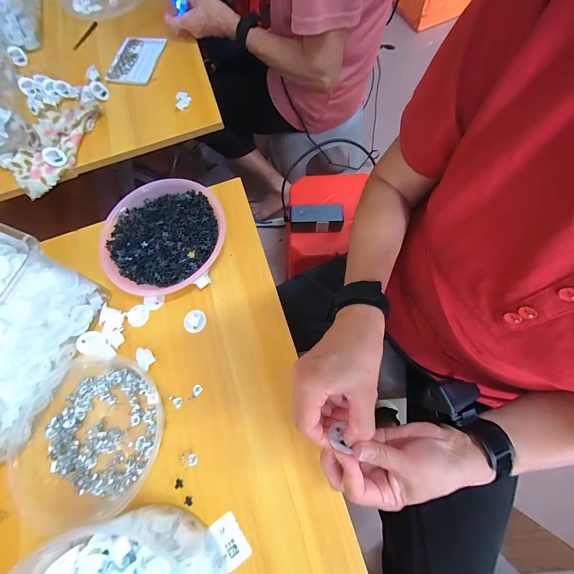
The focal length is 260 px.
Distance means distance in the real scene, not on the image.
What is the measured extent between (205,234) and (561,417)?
0.484 metres

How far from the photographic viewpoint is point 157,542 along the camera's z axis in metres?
0.283

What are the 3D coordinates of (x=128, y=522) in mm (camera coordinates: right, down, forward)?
(-179, 266, 292)

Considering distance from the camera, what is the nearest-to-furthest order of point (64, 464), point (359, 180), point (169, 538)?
point (169, 538)
point (64, 464)
point (359, 180)

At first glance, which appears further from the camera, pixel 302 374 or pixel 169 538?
pixel 169 538

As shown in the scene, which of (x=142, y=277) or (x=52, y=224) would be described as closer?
(x=142, y=277)

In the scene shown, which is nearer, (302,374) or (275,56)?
(302,374)

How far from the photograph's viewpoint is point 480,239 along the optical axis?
0.235 metres

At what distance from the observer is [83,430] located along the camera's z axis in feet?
1.146

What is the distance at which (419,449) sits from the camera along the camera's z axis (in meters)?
0.243

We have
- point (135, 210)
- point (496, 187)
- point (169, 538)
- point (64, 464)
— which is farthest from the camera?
point (135, 210)

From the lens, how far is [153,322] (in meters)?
0.388

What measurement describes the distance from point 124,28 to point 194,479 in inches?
37.68

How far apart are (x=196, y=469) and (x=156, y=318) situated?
21.0 centimetres

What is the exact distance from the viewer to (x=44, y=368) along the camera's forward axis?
34.1 cm

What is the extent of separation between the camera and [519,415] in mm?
278

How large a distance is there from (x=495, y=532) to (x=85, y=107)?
0.949m

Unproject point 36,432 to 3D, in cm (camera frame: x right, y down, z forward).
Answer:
(-34.0, 19.8, 35.2)

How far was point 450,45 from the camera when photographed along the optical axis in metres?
0.206

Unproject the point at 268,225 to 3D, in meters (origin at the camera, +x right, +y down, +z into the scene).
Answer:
(-0.070, -0.232, 0.978)

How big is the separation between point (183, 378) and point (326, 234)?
1.549ft

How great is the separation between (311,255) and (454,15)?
5.106ft

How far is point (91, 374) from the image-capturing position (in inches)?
14.37
